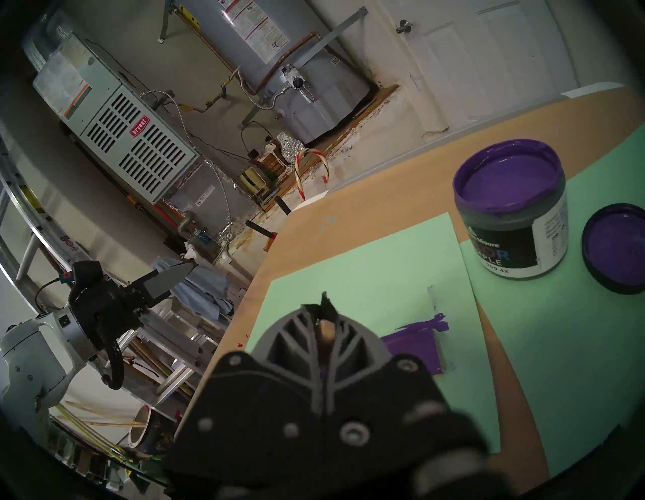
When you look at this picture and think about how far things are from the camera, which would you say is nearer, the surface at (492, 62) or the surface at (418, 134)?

The surface at (492, 62).

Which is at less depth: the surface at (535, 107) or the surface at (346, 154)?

The surface at (535, 107).

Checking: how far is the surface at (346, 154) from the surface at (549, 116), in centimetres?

126.8 cm.

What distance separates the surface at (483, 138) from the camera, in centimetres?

29.2 cm.

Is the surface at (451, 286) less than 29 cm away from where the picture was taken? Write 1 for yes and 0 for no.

1

